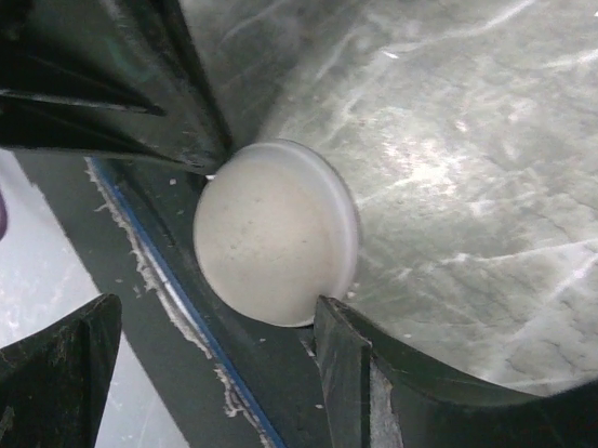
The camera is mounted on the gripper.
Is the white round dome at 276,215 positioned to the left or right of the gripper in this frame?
right
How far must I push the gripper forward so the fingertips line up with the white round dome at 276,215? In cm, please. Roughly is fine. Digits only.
2
